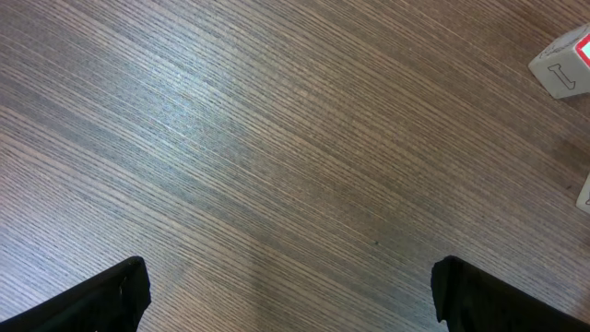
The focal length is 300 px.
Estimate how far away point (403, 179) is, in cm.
19.4
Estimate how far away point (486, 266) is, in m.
0.196
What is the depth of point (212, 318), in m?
0.189
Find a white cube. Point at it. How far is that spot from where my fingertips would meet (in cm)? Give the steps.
Where the fingertips would meet: pixel (293, 272), depth ≈ 9.5 cm
White cube: pixel (562, 64), depth ≈ 17.3 cm
Ahead = object depth − fingertip depth = 17.3 − 9.5 = 7.8 cm
Right of the fingertips ≈ 15.7 cm
Down from the fingertips ≈ -9.4 cm
Distance = √(ahead² + right² + down²) = √(7.8² + 15.7² + (-9.4)²) = 19.9 cm
